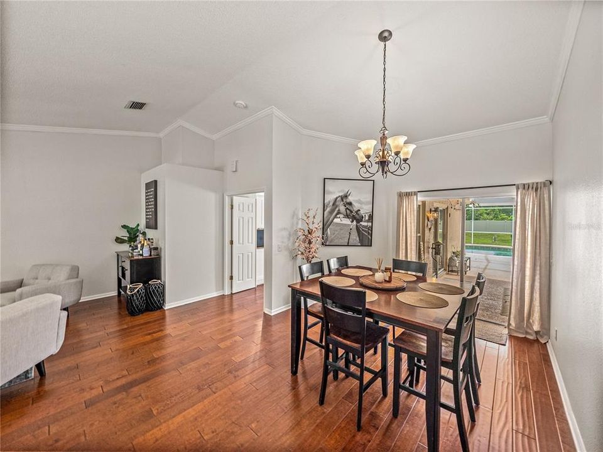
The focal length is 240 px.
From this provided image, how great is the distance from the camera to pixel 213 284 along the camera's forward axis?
4590 millimetres

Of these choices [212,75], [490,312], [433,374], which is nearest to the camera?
[433,374]

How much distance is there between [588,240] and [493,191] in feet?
7.47

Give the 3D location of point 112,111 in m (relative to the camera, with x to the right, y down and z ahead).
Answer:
(-2.93, -1.78, 3.72)

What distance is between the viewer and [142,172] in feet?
15.9

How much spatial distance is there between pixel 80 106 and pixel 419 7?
14.5 feet

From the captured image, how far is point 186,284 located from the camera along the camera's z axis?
421 centimetres

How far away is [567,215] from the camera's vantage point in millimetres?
2160

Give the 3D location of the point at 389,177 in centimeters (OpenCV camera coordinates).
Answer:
(168, -93, 455)

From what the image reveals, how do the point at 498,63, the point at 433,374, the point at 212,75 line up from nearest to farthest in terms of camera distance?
the point at 433,374
the point at 498,63
the point at 212,75

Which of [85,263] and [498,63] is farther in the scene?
[85,263]

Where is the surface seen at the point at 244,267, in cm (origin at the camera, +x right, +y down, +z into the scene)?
(-119, 86, 498)

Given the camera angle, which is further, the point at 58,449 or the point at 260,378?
the point at 260,378

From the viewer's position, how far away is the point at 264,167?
387 centimetres

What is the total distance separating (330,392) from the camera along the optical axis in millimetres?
2129

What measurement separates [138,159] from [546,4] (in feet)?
19.4

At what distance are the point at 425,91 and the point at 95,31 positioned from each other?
11.1 ft

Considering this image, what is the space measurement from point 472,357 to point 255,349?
213 cm

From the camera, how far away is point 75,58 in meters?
2.44

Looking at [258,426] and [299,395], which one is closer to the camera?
[258,426]

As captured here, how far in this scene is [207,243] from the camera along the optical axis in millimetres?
4492

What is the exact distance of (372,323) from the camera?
7.04 feet

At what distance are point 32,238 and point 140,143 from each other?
2.38m
